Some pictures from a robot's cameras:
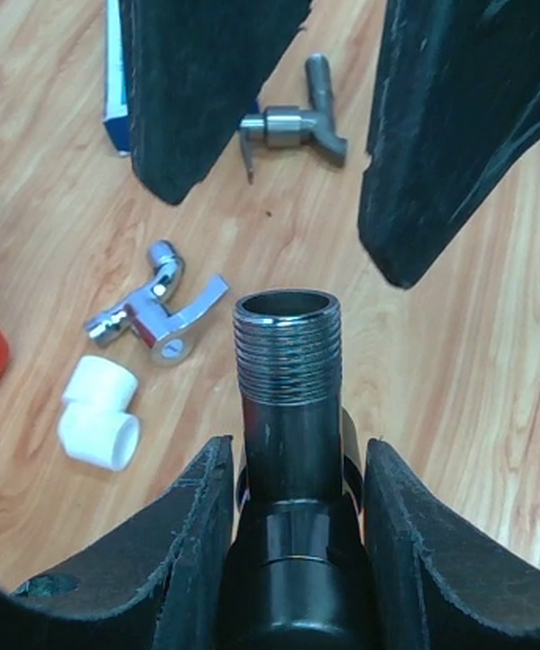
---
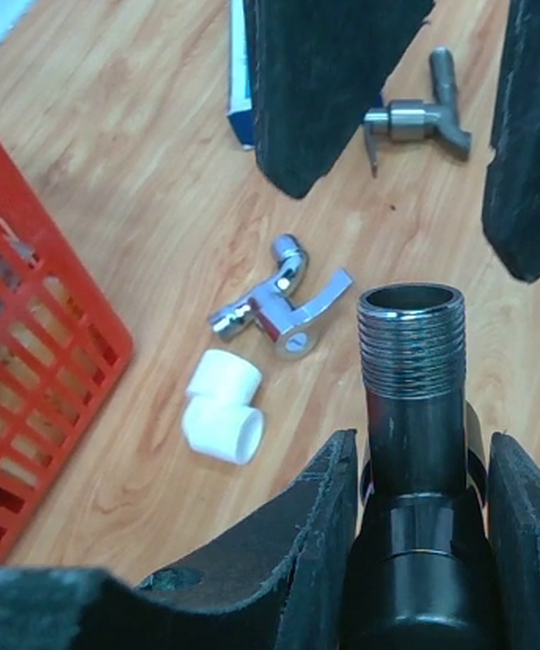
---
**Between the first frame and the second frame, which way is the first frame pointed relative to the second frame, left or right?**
Right.

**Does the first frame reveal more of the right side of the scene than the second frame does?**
Yes.

